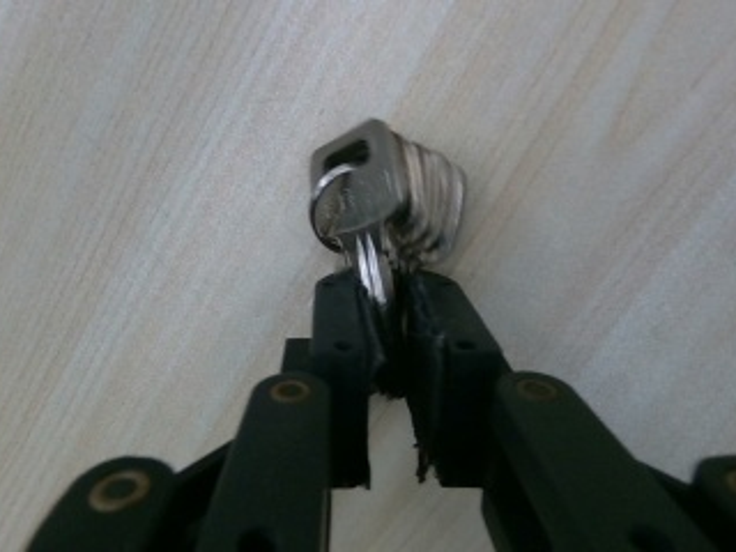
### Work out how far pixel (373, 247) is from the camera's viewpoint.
0.087 m.

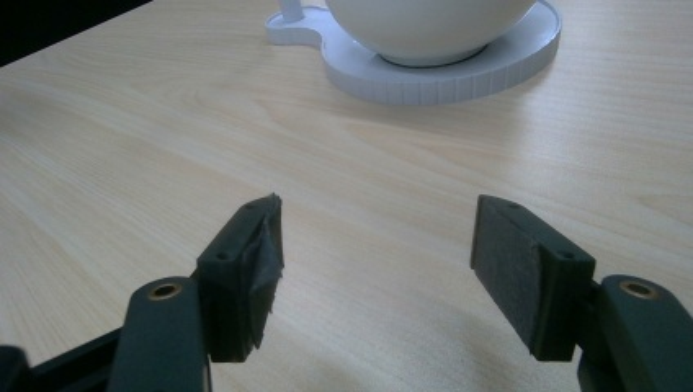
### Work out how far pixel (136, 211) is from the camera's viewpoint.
0.205 m.

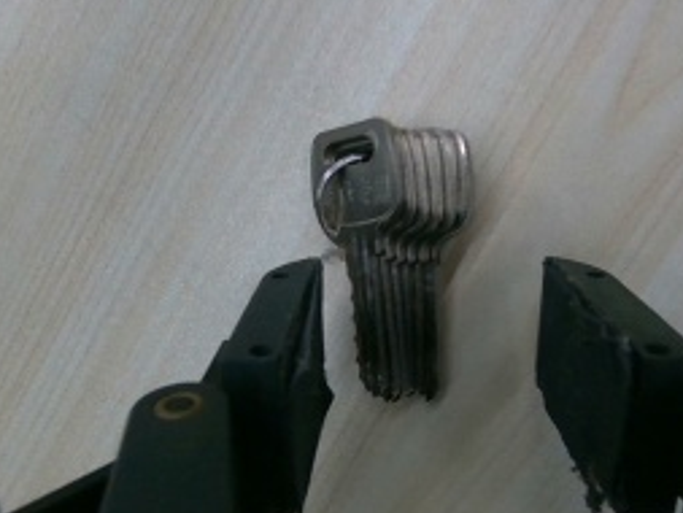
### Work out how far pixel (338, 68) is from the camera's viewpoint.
0.123 m.

